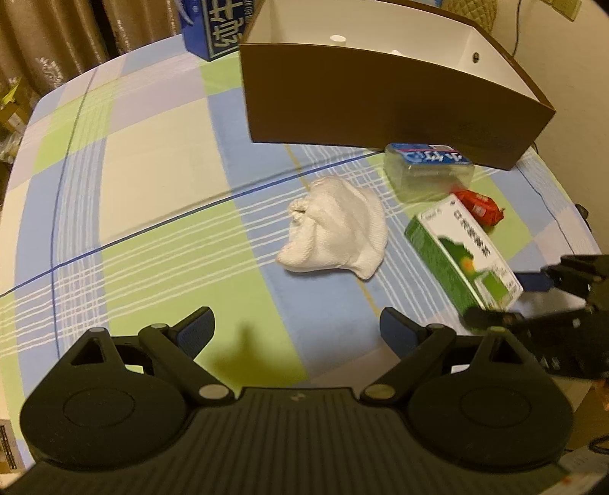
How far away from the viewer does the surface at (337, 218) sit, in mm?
about 195 mm
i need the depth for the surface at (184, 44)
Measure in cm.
about 40.8 cm
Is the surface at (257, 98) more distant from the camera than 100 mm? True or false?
true
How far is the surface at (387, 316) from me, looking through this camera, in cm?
about 13.0 cm
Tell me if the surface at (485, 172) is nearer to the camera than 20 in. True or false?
true
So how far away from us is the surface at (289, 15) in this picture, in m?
about 0.338 m
